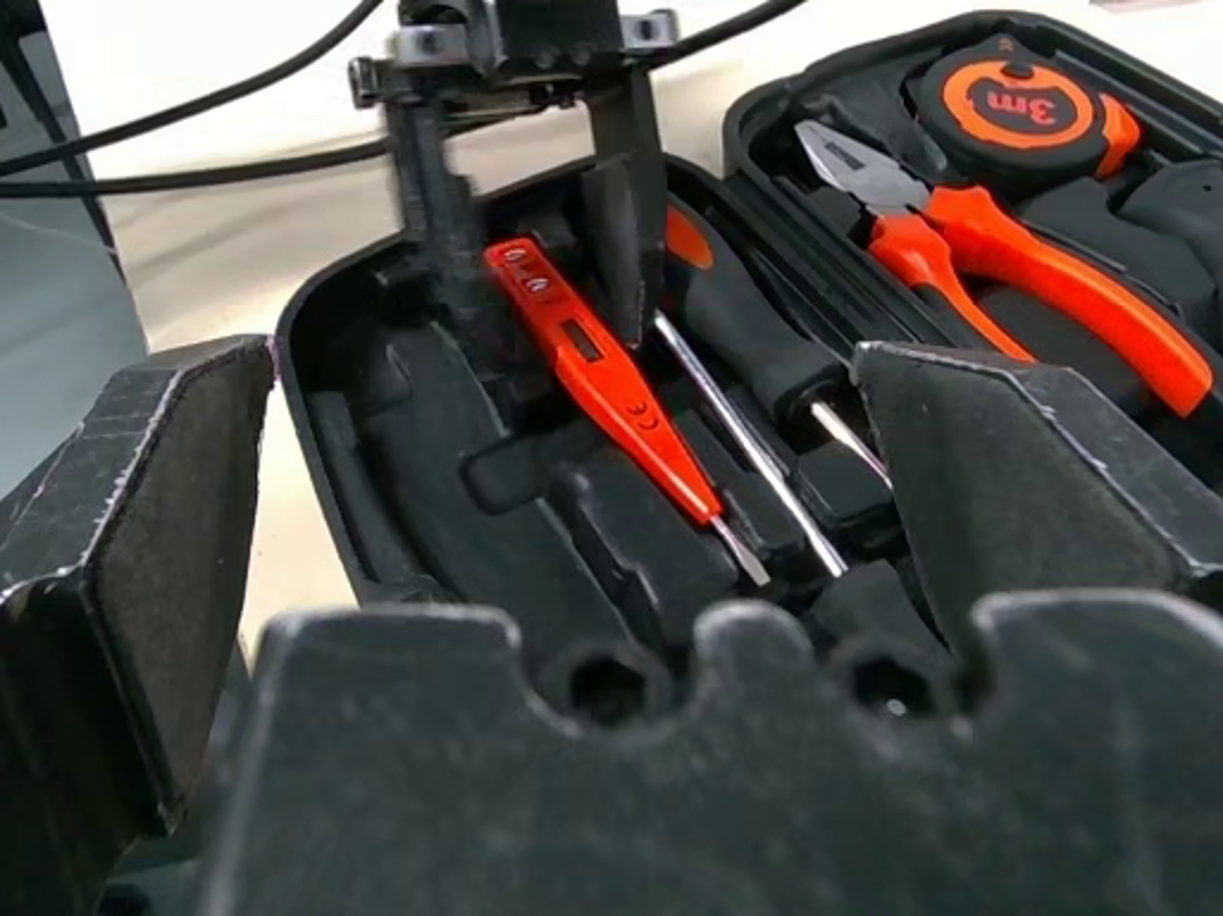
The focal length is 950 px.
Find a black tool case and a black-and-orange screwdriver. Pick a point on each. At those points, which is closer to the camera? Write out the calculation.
Black tool case: pixel (1047, 475), depth ~ 6.9 cm
Black-and-orange screwdriver: pixel (592, 366), depth ~ 24.2 cm
Comparison: 6.9 < 24.2
Closer to the camera: black tool case
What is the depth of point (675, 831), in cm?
4.1
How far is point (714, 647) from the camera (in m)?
0.050
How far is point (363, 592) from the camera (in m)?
0.203
